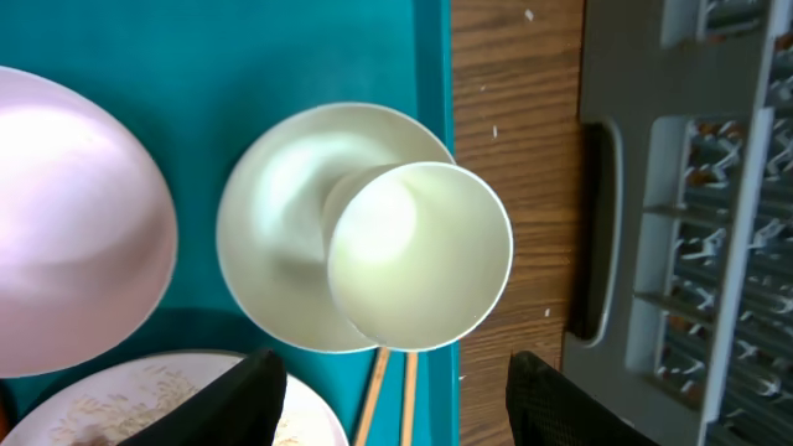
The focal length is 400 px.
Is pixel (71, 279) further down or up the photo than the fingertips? Up
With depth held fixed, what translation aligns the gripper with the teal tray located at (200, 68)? 0.097 meters to the left, then 0.054 meters up
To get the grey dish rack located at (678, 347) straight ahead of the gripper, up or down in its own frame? Down
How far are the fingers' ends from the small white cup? Roughly 0.133 meters
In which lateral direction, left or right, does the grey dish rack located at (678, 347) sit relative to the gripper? Right
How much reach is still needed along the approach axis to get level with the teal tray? Roughly 0.139 meters
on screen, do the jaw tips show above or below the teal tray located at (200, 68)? Below
